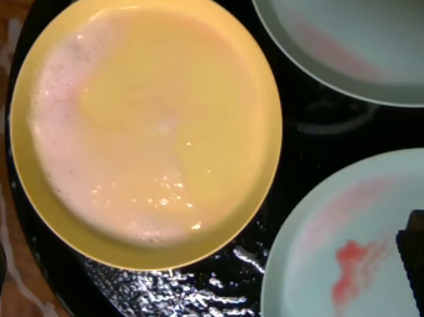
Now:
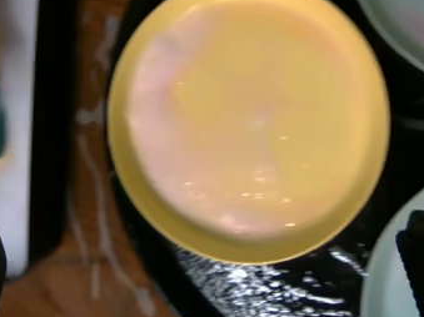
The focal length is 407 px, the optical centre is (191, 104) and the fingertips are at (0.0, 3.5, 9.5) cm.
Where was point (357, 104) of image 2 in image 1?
[256, 110]
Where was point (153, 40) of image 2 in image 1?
[57, 45]
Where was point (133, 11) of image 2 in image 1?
[35, 16]
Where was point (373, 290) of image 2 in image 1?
[270, 286]
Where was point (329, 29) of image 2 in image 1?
[229, 38]
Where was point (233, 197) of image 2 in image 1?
[139, 204]
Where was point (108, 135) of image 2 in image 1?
[9, 144]
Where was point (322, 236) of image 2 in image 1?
[225, 237]
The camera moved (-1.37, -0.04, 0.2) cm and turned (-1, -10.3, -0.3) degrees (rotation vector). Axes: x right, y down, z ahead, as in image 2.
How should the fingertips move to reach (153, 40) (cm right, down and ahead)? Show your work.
In image 1: (57, 45)
Lens distortion: small
Without the rotation = (57, 45) rotated by (1, 10.3, 0.3) degrees = (134, 40)
Parallax in x = 134 - 153 = -19 px
Pixels from centre = 134 - 191 = -57 px
Depth = (focal length × move right - pixels from centre × move ahead) / parallax = (407 × (-1.37) - (-57) × 0.2) / (-19) = (-557.59 - (-11.4)) / (-19) = -546.19 / (-19) = 28.7 cm
Right of the camera = (x - centre x) × depth / focal length = (153 - 191) × 28.7 / 407 = -2.7 cm
Down from the camera = (y - centre y) × depth / focal length = (40 - 104) × 28.7 / 407 = -4.5 cm
From the fingertips = (right, down, depth) - fingertips = (-2.7, -4.5, 28.7) - (0.0, 3.5, 9.5) = (-2.7, -8.0, 19.2) cm
Would the fingertips close on that exact spot? no
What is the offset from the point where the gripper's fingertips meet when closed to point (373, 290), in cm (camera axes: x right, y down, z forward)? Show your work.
In image 1: (270, 286)
Lens distortion: small, but the point shifts too little to triangulate reliably
Depth ≈ 22.6 cm
Right of the camera ≈ 10.2 cm
Down from the camera ≈ 10.5 cm
From the fingertips = (right, down, depth) - fingertips = (10.2, 10.5, 22.6) - (0.0, 3.5, 9.5) = (10.2, 7.0, 13.1) cm
Would the fingertips close on that exact spot? no
